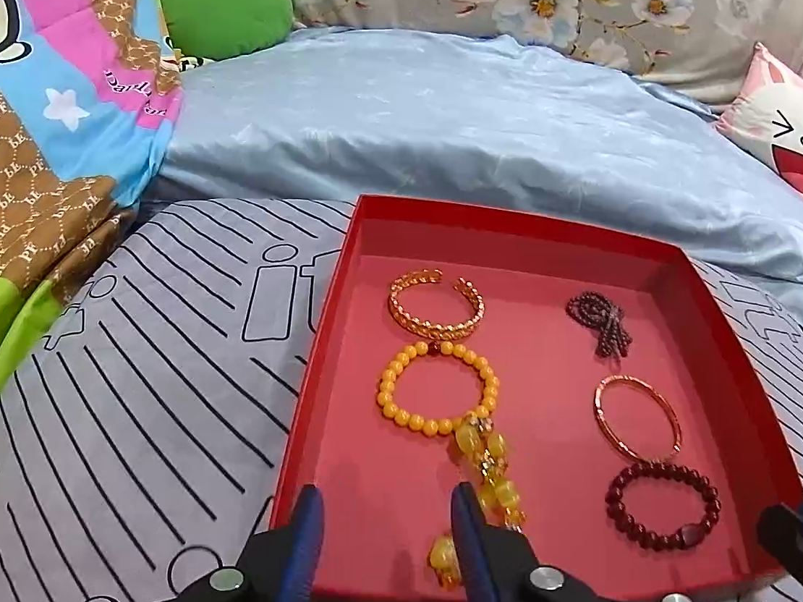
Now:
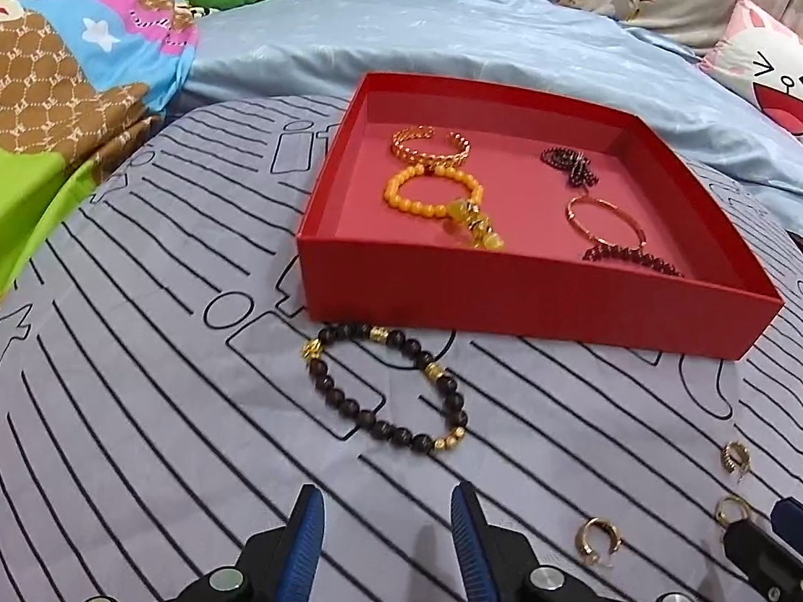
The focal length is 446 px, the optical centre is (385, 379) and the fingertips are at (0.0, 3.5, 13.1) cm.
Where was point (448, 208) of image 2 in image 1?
[454, 427]
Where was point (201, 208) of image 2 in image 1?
[160, 394]
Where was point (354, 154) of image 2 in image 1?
[345, 316]
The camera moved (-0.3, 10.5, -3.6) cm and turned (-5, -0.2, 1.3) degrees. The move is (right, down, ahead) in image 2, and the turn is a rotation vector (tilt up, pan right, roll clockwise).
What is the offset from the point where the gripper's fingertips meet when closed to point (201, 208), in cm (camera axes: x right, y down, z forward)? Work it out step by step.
Same point in image 1: (160, 394)
Lens distortion: too large to triangulate
Estimated depth ~ 26.4 cm
Right of the camera ~ -12.3 cm
Down from the camera ~ -11.4 cm
Offset = (right, down, depth) - fingertips = (-12.3, -11.4, 26.4) - (0.0, 3.5, 13.1) = (-12.3, -14.9, 13.3) cm
Between the fingers? no
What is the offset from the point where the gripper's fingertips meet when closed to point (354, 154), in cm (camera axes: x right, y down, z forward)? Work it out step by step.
Same point in image 1: (345, 316)
Lens distortion: too large to triangulate
Estimated depth ~ 28.7 cm
Right of the camera ~ -2.2 cm
Down from the camera ~ -15.9 cm
Offset = (right, down, depth) - fingertips = (-2.2, -15.9, 28.7) - (0.0, 3.5, 13.1) = (-2.2, -19.4, 15.6) cm
Between the fingers? no
